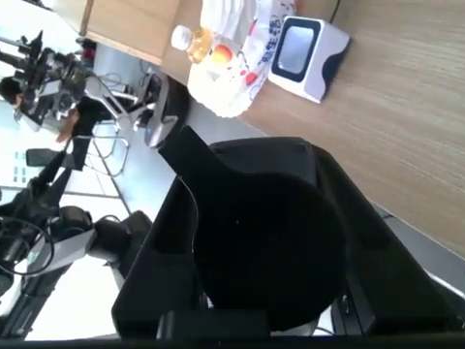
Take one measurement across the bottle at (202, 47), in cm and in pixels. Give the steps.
Real size ≈ 6.3 cm
Edges: (196, 63), (210, 31)
Apparent size = √((210 − 196)² + (63 − 31)²) = 35 px
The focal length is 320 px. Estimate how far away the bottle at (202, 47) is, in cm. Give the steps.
Depth = focal length × real size ÷ apparent size = 320 × 6.3 ÷ 35 = 57.6 cm
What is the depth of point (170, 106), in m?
2.248
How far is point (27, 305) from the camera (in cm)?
60.2
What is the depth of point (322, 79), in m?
0.484
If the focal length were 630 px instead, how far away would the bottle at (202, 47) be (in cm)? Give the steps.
Depth = focal length × real size ÷ apparent size = 630 × 6.3 ÷ 35 = 113.4 cm
